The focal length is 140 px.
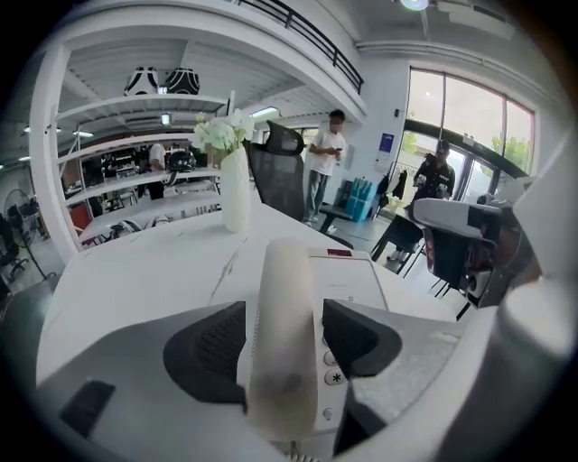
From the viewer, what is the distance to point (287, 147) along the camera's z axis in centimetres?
73.6

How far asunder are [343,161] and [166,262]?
375.4 cm

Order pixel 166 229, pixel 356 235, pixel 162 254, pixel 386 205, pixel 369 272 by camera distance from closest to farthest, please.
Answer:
pixel 369 272, pixel 162 254, pixel 166 229, pixel 356 235, pixel 386 205

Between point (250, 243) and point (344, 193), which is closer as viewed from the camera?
point (250, 243)

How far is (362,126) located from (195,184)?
403.0 centimetres

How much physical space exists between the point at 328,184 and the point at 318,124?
78.59 inches

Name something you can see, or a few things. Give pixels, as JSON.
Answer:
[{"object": "coiled cord", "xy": [293, 451]}]

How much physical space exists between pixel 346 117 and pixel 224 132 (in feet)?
14.257

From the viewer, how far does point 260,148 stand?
23.57 inches

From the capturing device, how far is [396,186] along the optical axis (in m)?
2.609

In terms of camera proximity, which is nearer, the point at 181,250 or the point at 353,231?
the point at 181,250

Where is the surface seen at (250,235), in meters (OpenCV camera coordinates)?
(-0.092, 0.007, 0.338)

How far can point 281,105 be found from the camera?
9.908 feet

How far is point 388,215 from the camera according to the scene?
307.2 centimetres

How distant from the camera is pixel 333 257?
0.184m

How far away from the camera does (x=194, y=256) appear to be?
24.4cm

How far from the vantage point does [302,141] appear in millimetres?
793

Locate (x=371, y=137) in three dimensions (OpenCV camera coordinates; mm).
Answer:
(2118, -2385, 2697)
